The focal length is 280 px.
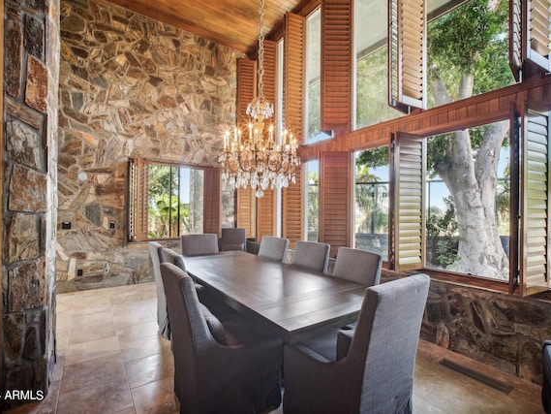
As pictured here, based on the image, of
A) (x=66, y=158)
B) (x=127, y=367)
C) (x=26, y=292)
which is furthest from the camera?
(x=66, y=158)

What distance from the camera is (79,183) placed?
14.4 ft

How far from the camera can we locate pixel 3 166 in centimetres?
183

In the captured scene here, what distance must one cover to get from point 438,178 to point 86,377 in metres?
3.96

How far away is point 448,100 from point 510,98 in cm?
73

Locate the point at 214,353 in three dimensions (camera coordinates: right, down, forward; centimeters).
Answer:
(-33, 80, 155)

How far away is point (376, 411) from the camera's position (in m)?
1.38

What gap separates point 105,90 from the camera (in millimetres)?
4559

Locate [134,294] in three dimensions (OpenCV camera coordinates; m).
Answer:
(-2.12, 1.31, 4.30)

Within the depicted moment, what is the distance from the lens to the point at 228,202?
18.7 ft

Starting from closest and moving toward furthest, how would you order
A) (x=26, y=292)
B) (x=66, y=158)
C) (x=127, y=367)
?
(x=26, y=292), (x=127, y=367), (x=66, y=158)

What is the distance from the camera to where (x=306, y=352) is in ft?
5.05

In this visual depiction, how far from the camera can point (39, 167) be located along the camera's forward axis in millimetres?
2032

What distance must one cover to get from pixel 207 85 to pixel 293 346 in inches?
203

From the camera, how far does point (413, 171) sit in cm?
307

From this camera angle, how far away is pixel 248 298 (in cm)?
191

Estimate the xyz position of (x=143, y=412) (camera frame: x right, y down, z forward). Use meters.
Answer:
(-0.85, 1.33, 1.85)

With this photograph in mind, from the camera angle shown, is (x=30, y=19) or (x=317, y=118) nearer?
(x=30, y=19)

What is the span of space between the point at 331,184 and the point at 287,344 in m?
2.59

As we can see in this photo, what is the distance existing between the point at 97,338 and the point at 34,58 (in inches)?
99.0

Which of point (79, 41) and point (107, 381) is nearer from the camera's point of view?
point (107, 381)

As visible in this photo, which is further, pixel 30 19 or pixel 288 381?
pixel 30 19

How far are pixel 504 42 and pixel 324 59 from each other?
2006mm
